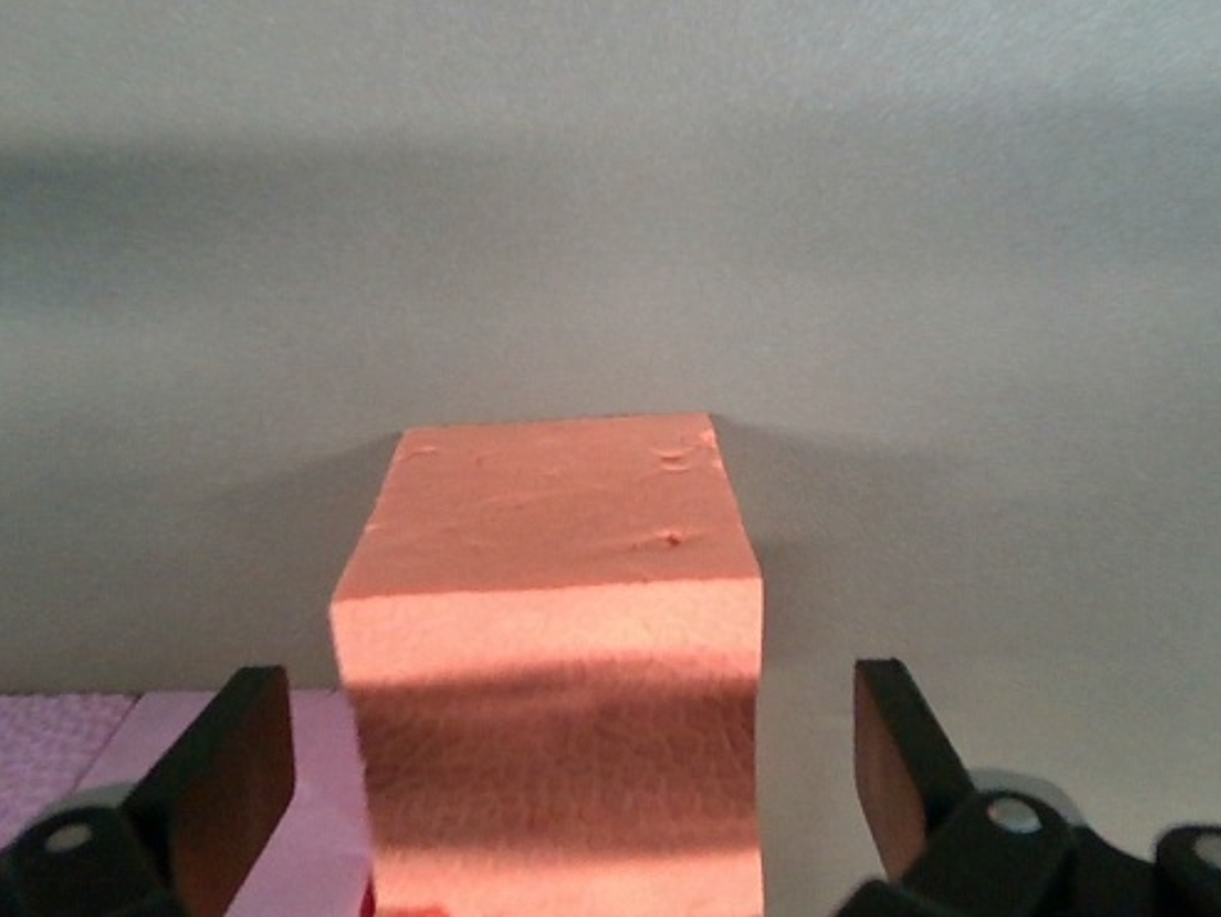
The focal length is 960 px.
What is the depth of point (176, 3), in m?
0.17
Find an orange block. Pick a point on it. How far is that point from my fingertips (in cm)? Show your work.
Where the fingertips would meet: pixel (575, 676), depth ≈ 16.4 cm
Orange block: pixel (547, 619), depth ≈ 12.9 cm
Forward = object depth − fingertip depth = 12.9 − 16.4 = -3.5 cm
Right of the fingertips ≈ -0.1 cm
Down from the fingertips ≈ -2.0 cm
Straight-line distance = √(forward² + right² + down²) = √((-3.5)² + (-0.1)² + (-2.0)²) = 4.0 cm
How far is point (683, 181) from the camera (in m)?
0.18
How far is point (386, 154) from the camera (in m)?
0.17
